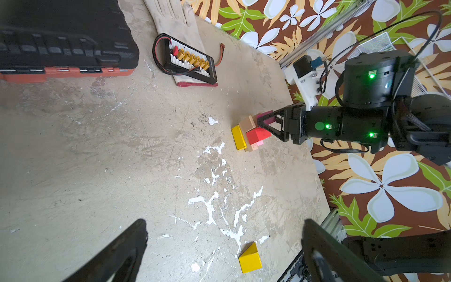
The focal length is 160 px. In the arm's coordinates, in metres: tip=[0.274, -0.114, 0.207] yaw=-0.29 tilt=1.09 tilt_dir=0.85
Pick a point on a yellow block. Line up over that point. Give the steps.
Yellow block: pixel (249, 259)
Where the gripper would land: (138, 228)
Offset right in the image: about 0.215 m
Offset up in the image: about -0.053 m
Image right, in the arm's axes = (cos(yaw), sin(yaw)) = (cos(-0.29), sin(-0.29)) = (0.958, -0.286)
Image up, in the arm's axes = (-sin(yaw), cos(yaw)) = (0.286, 0.958)
Move = offset right * image right + offset up * image up = 0.215 * (0.958, -0.286) + (-0.053) * (0.286, 0.958) = (0.191, -0.112) m
Goal = tip + move = (0.274, -0.114) + (0.191, -0.112) = (0.465, -0.226) m
Distance to move = sqrt(0.191^2 + (-0.112)^2) = 0.221 m
Lined up already (within 0.02 m)? 0.221 >= 0.02, so no
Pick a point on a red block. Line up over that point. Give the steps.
Red block: pixel (257, 134)
Where the gripper would land: (138, 228)
Offset right in the image: about 0.197 m
Offset up in the image: about 0.180 m
Image right, in the arm's axes = (cos(yaw), sin(yaw)) = (cos(-0.29), sin(-0.29)) = (0.958, -0.286)
Image up, in the arm's axes = (-sin(yaw), cos(yaw)) = (0.286, 0.958)
Move = offset right * image right + offset up * image up = 0.197 * (0.958, -0.286) + 0.180 * (0.286, 0.958) = (0.240, 0.116) m
Goal = tip + move = (0.274, -0.114) + (0.240, 0.116) = (0.514, 0.002) m
Distance to move = sqrt(0.240^2 + 0.116^2) = 0.267 m
Lined up already (within 0.02 m)? 0.267 >= 0.02, so no
